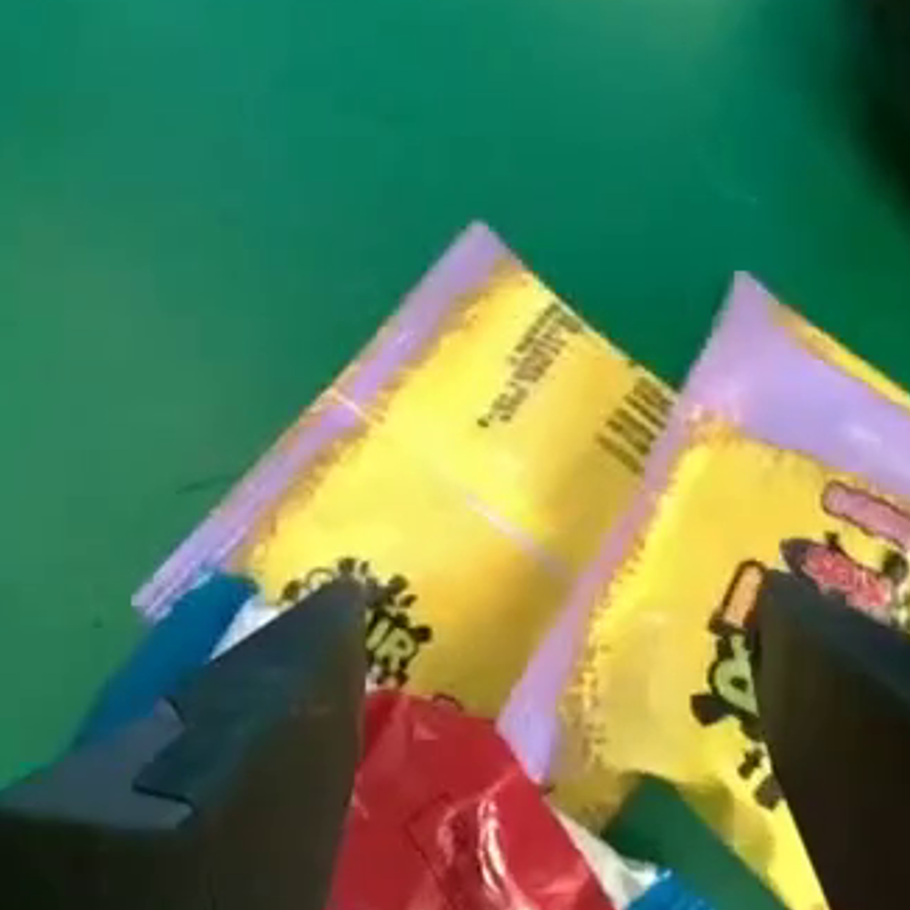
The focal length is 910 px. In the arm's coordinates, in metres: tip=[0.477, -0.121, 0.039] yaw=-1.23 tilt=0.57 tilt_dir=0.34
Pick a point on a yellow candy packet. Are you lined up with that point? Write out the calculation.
Yellow candy packet: at (445, 484)
Where the gripper would land: (553, 625)
Offset right in the image ≈ -0.018 m
Offset up in the image ≈ 0.022 m
Image right, in the arm's axes = (cos(yaw), sin(yaw)) = (cos(-1.23), sin(-1.23)) = (0.334, -0.942)
Image up, in the arm's axes = (-sin(yaw), cos(yaw)) = (0.942, 0.334)
Move = offset right × image right + offset up × image up = -0.018 × (0.334, -0.942) + 0.022 × (0.942, 0.334) = (0.015, 0.024) m
Target = tip + move = (0.477, -0.121) + (0.015, 0.024) = (0.492, -0.097) m
Distance to move = √(0.015² + 0.024²) = 0.028 m
Lined up (within 0.02 m)? 0.028 ≥ 0.02, so no
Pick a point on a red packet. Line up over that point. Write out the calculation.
Red packet: at (461, 889)
Where the gripper would land: (553, 625)
Offset right in the image ≈ -0.014 m
Offset up in the image ≈ -0.035 m
Image right, in the arm's axes = (cos(yaw), sin(yaw)) = (cos(-1.23), sin(-1.23)) = (0.334, -0.942)
Image up, in the arm's axes = (-sin(yaw), cos(yaw)) = (0.942, 0.334)
Move = offset right × image right + offset up × image up = -0.014 × (0.334, -0.942) + (-0.035) × (0.942, 0.334) = (-0.038, 0.001) m
Target = tip + move = (0.477, -0.121) + (-0.038, 0.001) = (0.439, -0.120) m
Distance to move = √((-0.038)² + 0.001²) = 0.038 m
Already lined up (within 0.02 m)? 0.038 ≥ 0.02, so no
